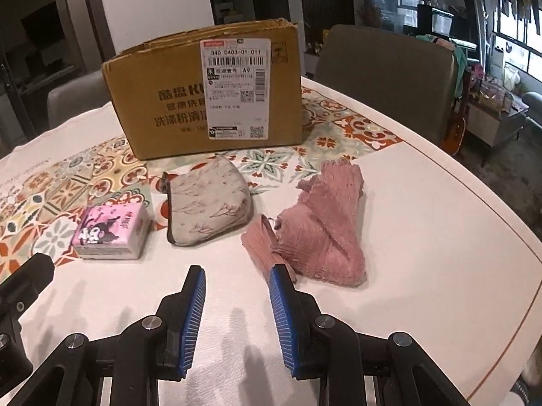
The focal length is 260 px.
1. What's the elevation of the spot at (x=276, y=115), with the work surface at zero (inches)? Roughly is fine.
Its height is 2 inches.
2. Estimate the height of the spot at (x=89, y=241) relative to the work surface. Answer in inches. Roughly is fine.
Its height is 1 inch.
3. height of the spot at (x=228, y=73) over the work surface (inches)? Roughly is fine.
It's 4 inches up.
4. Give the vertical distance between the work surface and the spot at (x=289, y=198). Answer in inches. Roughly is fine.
It's 0 inches up.
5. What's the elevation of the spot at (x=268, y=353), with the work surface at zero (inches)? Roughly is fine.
Its height is 0 inches.
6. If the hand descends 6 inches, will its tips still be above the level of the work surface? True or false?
False
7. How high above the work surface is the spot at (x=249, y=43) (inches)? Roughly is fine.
It's 5 inches up.
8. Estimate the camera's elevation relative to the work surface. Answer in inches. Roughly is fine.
It's 7 inches up.
